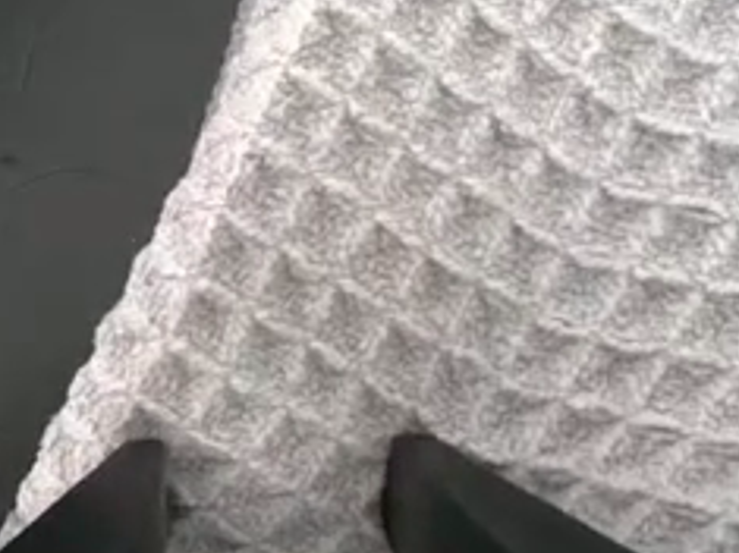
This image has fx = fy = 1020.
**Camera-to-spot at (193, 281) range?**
10.7 centimeters.

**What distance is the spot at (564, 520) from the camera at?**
8.7 centimeters.

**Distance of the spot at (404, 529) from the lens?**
10.4 centimeters.

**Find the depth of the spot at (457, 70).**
11.8 centimeters.

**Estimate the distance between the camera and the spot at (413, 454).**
10.5 centimeters.

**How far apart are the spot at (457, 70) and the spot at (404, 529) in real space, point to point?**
5.1 centimeters.

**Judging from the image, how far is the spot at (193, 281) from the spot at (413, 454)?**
2.9 centimeters.

